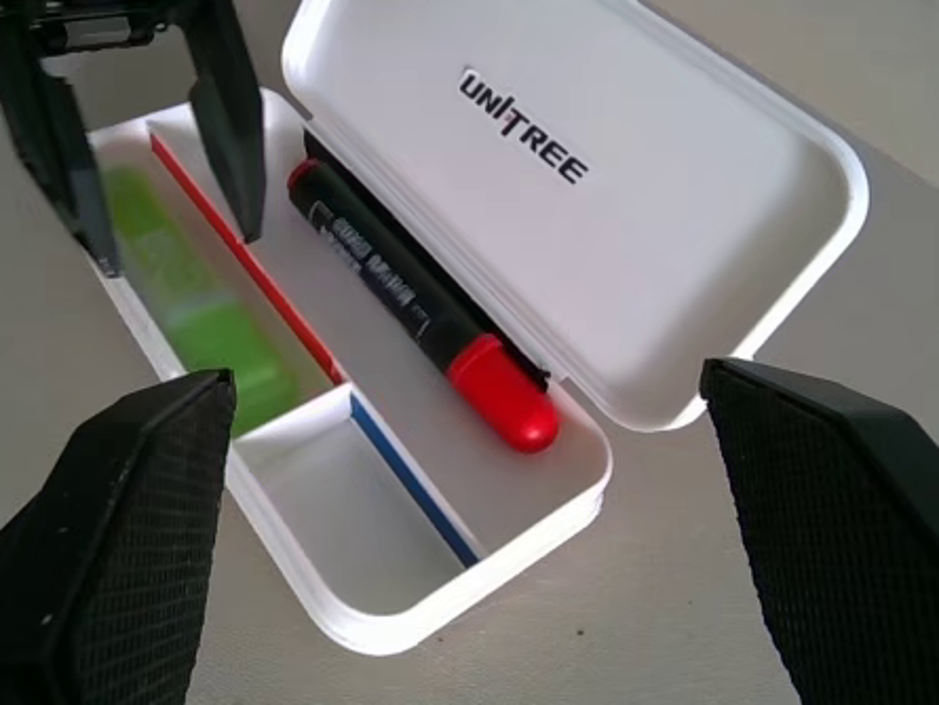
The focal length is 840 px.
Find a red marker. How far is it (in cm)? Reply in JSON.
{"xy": [418, 311], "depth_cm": 30.1}
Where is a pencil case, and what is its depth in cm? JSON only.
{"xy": [629, 218], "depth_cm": 24.4}
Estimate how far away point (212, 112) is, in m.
0.249
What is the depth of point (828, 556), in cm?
7.6
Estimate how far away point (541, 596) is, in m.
0.259
